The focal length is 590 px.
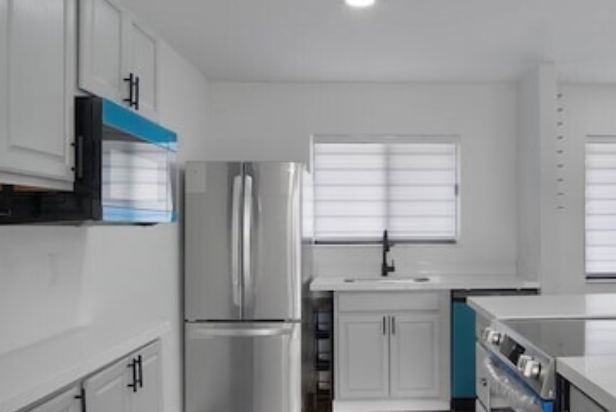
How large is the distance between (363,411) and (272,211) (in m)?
1.52

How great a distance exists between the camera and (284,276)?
3.88 metres

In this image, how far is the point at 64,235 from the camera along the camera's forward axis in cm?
267

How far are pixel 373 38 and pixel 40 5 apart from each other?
206 cm

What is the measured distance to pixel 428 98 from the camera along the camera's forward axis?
460cm

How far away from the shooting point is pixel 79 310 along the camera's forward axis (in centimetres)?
281

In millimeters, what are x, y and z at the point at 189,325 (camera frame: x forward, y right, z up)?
(3985, -750, -783)

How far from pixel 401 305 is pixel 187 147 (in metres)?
1.82

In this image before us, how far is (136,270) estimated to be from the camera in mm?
3384

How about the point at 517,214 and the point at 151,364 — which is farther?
the point at 517,214

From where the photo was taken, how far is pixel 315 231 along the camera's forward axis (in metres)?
4.75

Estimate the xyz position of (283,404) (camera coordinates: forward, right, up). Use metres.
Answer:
(3.84, -0.15, -1.28)

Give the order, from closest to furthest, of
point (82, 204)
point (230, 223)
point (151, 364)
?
point (82, 204), point (151, 364), point (230, 223)

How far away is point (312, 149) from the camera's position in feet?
15.5

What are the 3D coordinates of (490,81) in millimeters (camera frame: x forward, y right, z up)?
(4479, 1429, 979)

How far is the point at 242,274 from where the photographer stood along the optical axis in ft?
12.8

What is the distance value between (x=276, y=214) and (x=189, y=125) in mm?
934

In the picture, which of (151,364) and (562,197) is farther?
(562,197)

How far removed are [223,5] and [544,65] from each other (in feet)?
7.25

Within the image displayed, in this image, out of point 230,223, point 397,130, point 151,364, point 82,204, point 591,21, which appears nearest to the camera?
point 82,204

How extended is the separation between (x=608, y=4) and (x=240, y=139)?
282 centimetres

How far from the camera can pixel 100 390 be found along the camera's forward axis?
83.6 inches

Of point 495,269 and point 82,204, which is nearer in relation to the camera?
point 82,204
